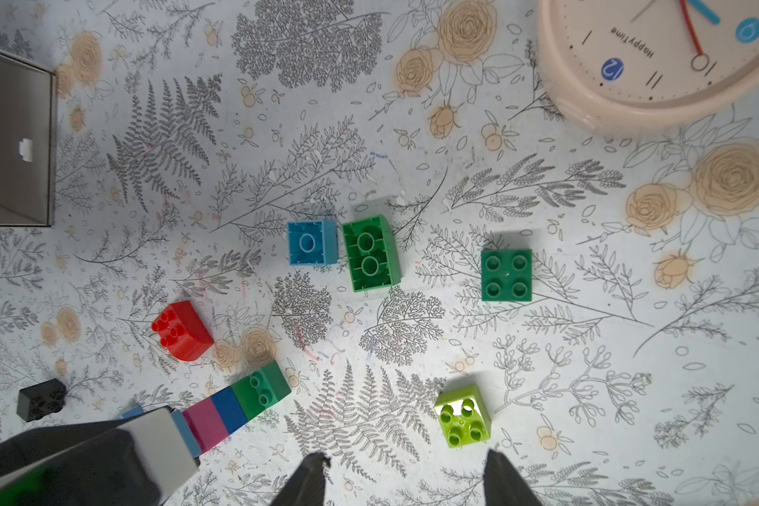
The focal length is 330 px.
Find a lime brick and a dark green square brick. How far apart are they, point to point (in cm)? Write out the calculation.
Lime brick: pixel (463, 417), depth ~ 23.1 cm
Dark green square brick: pixel (505, 275), depth ~ 21.0 cm
Gap in the image plane ~ 9.7 cm
Depth gap = 23.1 - 21.0 = 2.1 cm
Total distance = sqrt(gap in the image plane**2 + depth gap**2) = sqrt(9.7**2 + 2.1**2) = 9.9 cm
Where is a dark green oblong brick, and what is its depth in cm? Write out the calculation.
Pixel: (372, 253)
Opposite edges: (348, 257), (396, 248)
Size in pixels = sqrt((396 - 348)**2 + (257 - 248)**2) = 49 px
True size ~ 3.6 cm
Distance = focal length * true size / size in pixels = 330 * 3.6 / 49 = 24.2 cm
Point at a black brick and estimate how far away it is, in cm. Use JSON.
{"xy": [39, 399], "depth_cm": 36.6}
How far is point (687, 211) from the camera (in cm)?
19.6
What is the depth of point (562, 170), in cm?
21.2
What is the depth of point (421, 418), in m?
0.261
